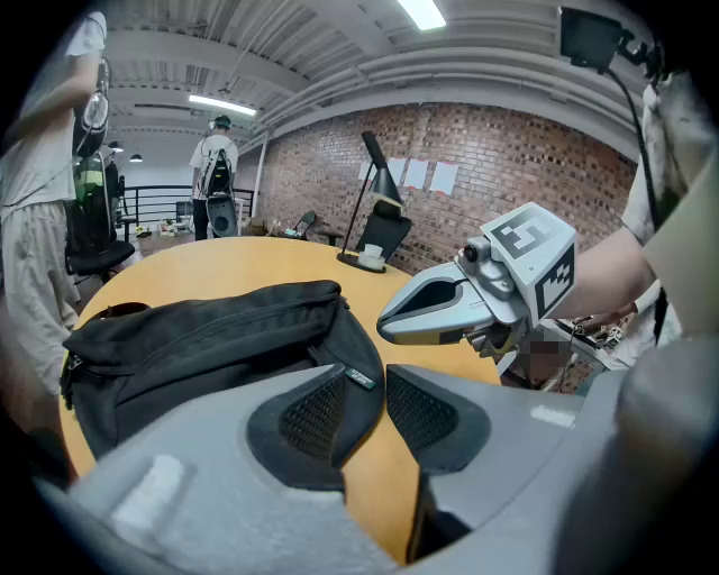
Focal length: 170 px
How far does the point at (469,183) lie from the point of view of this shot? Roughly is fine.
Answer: ~48 inches
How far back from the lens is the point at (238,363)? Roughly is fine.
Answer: ~5 inches
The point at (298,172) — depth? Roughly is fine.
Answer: ~101 inches
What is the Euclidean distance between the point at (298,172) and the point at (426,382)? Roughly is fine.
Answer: ~135 inches
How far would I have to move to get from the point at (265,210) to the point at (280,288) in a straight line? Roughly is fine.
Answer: ~169 inches
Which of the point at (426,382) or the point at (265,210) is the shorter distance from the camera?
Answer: the point at (426,382)
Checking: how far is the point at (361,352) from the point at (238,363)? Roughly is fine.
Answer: ~6 inches
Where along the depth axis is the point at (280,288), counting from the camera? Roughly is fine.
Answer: ~9 inches
